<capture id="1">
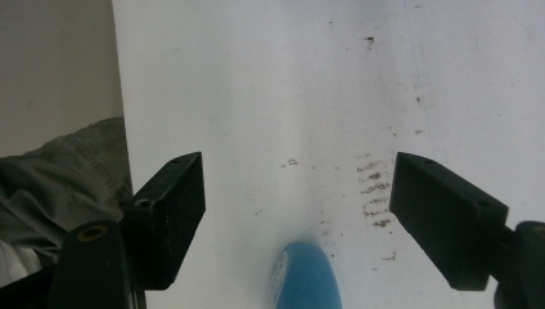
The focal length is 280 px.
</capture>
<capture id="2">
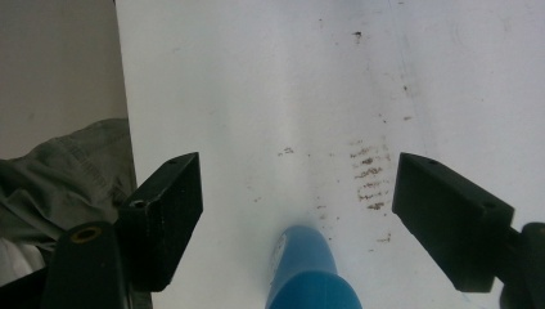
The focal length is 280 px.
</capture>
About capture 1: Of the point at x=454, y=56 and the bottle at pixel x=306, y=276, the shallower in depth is the bottle at pixel x=306, y=276.
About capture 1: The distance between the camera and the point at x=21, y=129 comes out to 977mm.
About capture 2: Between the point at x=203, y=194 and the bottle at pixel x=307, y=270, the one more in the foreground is the bottle at pixel x=307, y=270.
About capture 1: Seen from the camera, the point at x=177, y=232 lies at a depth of 78mm.
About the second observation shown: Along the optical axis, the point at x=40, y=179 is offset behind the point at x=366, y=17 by 81mm.
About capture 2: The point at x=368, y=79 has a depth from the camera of 287mm.
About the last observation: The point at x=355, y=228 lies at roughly 275mm from the camera.
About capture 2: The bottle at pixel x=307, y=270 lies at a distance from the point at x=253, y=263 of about 145mm.
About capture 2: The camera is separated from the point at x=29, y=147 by 970mm.
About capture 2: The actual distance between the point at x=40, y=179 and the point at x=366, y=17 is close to 456mm.
